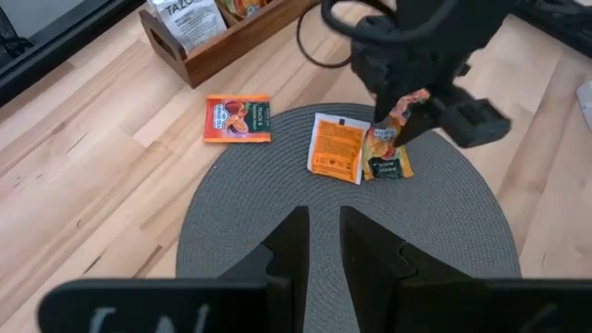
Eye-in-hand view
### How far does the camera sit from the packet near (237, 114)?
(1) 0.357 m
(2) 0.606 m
1

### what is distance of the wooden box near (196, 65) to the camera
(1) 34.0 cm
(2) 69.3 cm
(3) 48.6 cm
1

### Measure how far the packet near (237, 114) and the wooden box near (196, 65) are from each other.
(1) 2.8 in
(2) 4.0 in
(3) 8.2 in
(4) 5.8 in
1

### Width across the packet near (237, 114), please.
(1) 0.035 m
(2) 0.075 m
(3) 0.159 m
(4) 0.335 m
2

